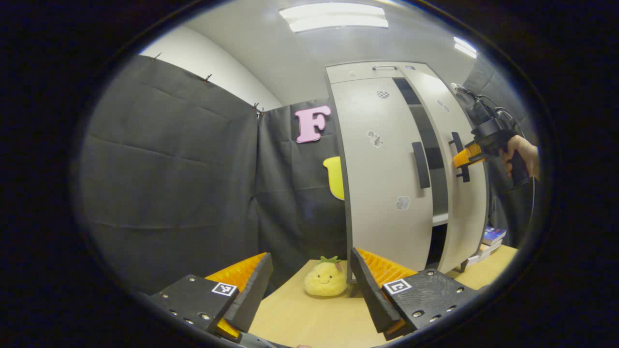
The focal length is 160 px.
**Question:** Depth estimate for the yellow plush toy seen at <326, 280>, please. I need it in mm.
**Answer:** I'd estimate 461 mm.

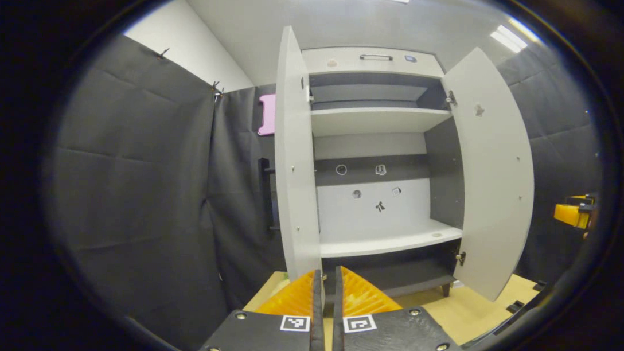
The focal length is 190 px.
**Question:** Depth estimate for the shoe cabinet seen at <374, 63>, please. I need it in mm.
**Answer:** I'd estimate 510 mm.

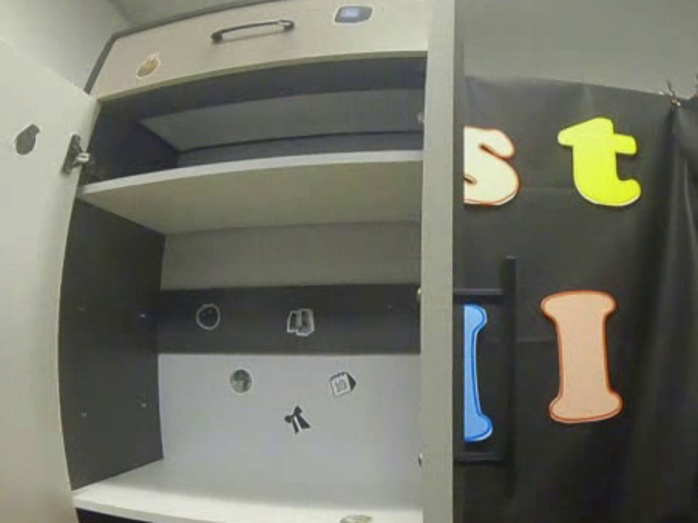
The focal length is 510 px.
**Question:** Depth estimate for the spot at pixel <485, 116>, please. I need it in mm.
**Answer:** I'd estimate 1154 mm.

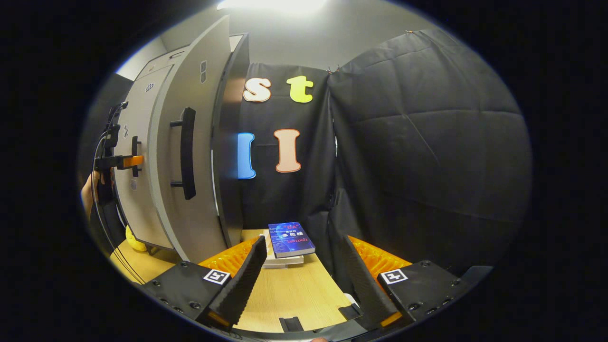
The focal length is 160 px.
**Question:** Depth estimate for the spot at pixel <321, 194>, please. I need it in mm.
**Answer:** I'd estimate 1031 mm.

